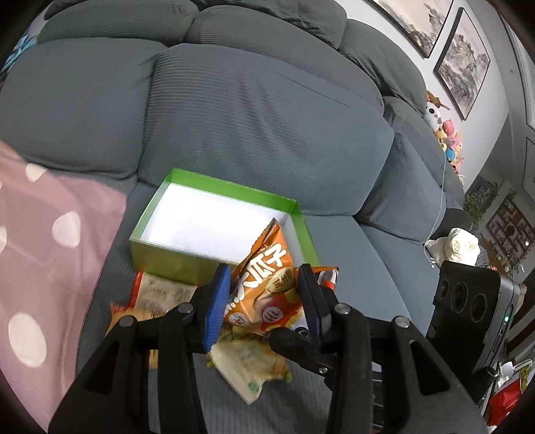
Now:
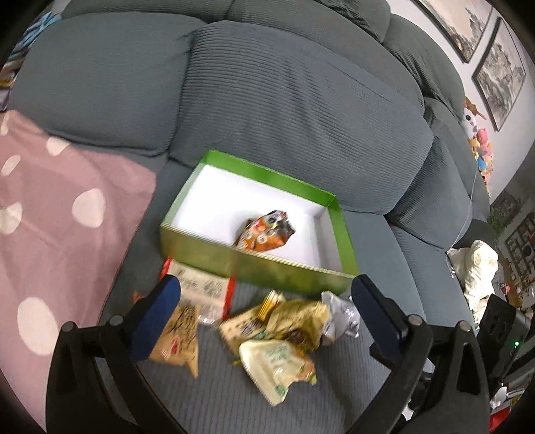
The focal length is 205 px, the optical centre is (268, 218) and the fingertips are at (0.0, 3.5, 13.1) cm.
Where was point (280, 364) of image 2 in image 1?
[250, 362]
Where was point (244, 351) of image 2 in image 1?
[215, 351]
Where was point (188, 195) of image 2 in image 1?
[155, 211]
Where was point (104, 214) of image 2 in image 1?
[81, 234]
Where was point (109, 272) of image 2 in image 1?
[88, 286]
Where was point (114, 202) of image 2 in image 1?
[89, 223]
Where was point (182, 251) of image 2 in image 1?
[152, 263]
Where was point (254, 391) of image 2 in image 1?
[227, 389]
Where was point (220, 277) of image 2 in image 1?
[188, 285]
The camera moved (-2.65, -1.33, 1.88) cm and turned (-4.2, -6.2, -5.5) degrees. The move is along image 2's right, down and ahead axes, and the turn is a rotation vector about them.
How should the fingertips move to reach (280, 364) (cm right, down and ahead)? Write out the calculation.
In image 1: (250, 362)
Lens distortion: too large to triangulate
Depth by eye ≈ 17.6 cm
Right of the camera ≈ 1.3 cm
Down from the camera ≈ 15.5 cm
From the fingertips = (right, down, depth) - fingertips = (1.3, 15.5, 17.6) - (0.0, 3.5, 13.1) = (1.3, 12.0, 4.5) cm
Between the fingers? no
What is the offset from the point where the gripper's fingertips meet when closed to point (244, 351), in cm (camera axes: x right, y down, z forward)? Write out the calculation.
In image 1: (215, 351)
Lens distortion: significant, but it mostly cancels in the depth
Without the rotation = (215, 351) rotated by (4.2, 6.2, 5.5) degrees = (229, 324)
Shift in y = 324 - 351 = -27 px
Pixels from centre = 324 - 218 = 106 px
Depth = (focal length × move down - pixels from centre × move ahead) / shift = (205 × (-1.33) - 106 × 1.88) / (-27) = (-272.65 - 199.28) / (-27) = -471.93 / (-27) = 17.5 cm
Right of the camera ≈ -2.4 cm
Down from the camera ≈ 13.5 cm
From the fingertips = (right, down, depth) - fingertips = (-2.4, 13.5, 17.5) - (0.0, 3.5, 13.1) = (-2.4, 10.0, 4.4) cm
Between the fingers? no
